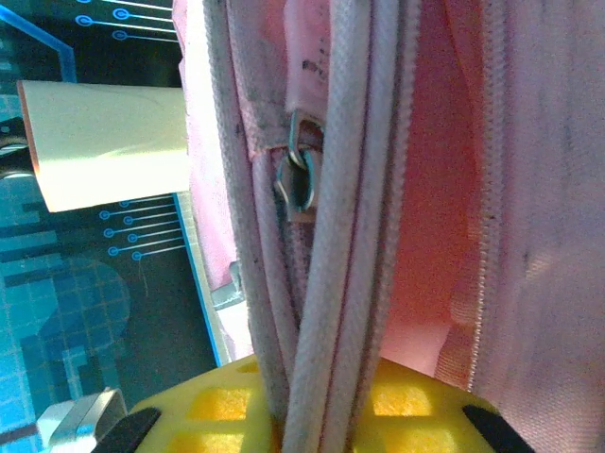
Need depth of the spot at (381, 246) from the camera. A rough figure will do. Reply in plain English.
Around 63 mm.
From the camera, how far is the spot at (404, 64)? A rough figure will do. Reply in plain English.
About 61 mm from the camera.
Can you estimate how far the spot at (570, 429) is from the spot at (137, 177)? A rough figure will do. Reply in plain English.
Roughly 494 mm.
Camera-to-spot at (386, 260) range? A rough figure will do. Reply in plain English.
Looks like 63 mm.
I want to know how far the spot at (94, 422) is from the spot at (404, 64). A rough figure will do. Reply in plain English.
Just about 229 mm.
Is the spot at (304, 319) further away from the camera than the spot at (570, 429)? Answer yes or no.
no
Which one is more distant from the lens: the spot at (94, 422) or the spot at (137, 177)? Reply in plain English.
It would be the spot at (137, 177).
